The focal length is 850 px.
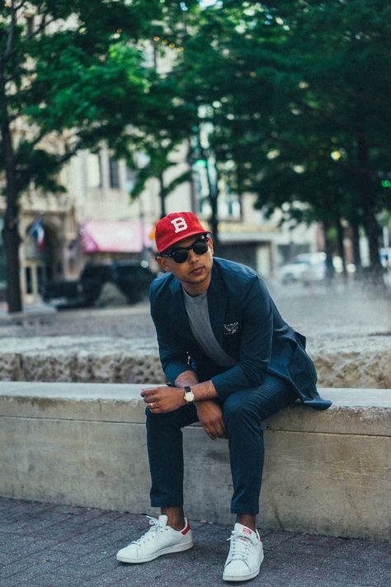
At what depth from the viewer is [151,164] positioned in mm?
20094

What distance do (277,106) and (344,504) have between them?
12.4 metres

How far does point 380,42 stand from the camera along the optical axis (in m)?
13.0

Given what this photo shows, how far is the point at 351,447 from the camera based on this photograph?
379 centimetres

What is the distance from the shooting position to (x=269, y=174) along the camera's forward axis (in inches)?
808

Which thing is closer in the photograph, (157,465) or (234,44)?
(157,465)

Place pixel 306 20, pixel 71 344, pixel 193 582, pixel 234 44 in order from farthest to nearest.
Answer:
pixel 234 44 → pixel 306 20 → pixel 71 344 → pixel 193 582

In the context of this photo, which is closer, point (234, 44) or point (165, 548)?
point (165, 548)

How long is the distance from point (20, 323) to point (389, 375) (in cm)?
1491

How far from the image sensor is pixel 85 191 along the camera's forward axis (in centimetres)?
4222

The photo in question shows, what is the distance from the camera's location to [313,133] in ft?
57.6

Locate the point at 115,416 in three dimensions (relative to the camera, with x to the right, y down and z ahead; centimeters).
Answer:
(-42, 64, 444)

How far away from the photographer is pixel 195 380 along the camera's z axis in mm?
3846

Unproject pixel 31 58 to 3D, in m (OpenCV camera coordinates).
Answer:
(-2.71, -3.89, 14.05)

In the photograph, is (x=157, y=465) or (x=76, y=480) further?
(x=76, y=480)

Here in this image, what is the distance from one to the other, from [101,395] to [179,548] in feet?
3.36

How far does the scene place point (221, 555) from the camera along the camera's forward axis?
12.3ft

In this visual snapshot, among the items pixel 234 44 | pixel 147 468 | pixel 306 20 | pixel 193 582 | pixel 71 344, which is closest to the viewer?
pixel 193 582

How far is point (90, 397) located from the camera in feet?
14.8

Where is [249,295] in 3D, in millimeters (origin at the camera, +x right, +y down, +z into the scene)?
(235, 11, 3693)

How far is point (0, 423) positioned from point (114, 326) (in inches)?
295

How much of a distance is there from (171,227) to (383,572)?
1.66 metres

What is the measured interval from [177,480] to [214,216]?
19629 mm
